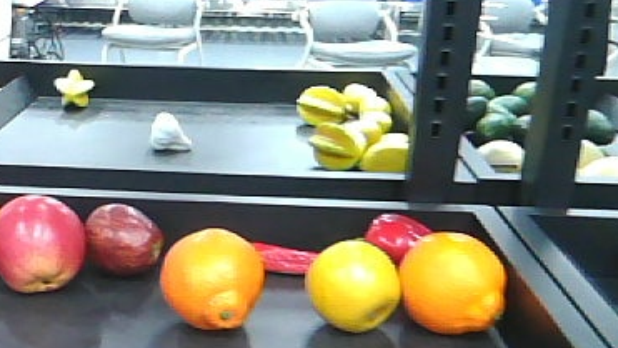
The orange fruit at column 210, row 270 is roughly 9.4 centimetres across.
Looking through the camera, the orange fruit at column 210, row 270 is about 72.4 centimetres away.
